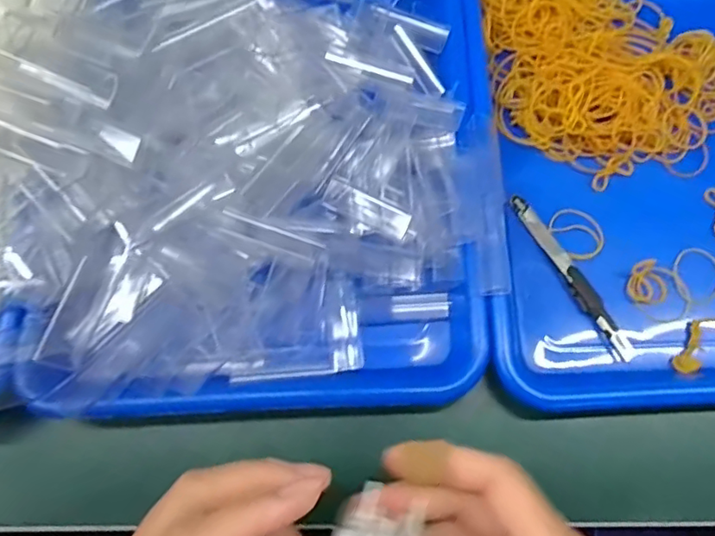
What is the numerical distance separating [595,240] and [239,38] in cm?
24.2

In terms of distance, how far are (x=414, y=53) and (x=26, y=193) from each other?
23.3cm

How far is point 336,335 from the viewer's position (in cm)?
33.2

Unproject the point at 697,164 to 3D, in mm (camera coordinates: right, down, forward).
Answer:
(230, -69, 345)

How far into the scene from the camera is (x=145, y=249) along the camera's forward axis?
306 millimetres

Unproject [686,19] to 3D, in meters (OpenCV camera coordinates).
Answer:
(0.257, -0.194, 0.390)

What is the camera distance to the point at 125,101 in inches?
11.50

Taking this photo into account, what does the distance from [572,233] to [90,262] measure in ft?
0.894

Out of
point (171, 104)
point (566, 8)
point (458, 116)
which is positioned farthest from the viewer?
point (566, 8)

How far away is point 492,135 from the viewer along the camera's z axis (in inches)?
12.96

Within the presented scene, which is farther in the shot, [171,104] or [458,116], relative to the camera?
[458,116]

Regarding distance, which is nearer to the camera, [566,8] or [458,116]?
[458,116]

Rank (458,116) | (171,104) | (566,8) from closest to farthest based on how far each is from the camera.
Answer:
1. (171,104)
2. (458,116)
3. (566,8)

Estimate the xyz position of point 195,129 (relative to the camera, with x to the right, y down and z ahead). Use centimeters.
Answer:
(-8.6, -7.5, 30.7)

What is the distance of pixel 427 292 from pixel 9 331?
219 mm

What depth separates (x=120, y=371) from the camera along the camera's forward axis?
303 mm

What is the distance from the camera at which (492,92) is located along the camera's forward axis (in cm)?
37.1

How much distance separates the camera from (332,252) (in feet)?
1.073

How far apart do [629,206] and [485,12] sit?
0.561 feet

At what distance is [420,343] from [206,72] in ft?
0.627

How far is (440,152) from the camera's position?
1.063 ft

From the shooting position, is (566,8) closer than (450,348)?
No

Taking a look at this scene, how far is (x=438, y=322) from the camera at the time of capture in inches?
13.01
